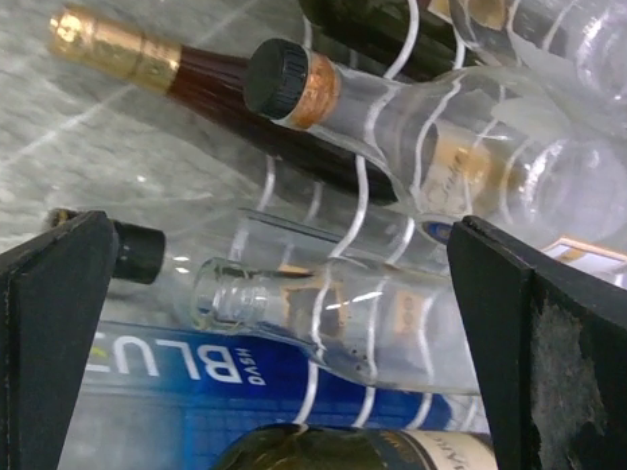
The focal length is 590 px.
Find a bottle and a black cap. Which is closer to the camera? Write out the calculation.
Bottle: at (194, 76), depth ≈ 30.9 cm
Black cap: at (277, 63), depth ≈ 20.1 cm
Depths: 20.1 < 30.9
Answer: black cap
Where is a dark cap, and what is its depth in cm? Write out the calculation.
Pixel: (139, 239)
Opposite edges: (130, 280), (141, 226)
Size in the image = √((141 − 130)² + (280 − 226)²) = 55 px
Physical size ≈ 2.7 cm
Distance = focal length × physical size / size in the image = 590 × 2.7 / 55 = 29.0 cm
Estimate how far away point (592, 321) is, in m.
0.08
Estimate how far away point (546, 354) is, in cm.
9.1
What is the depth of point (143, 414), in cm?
28.9
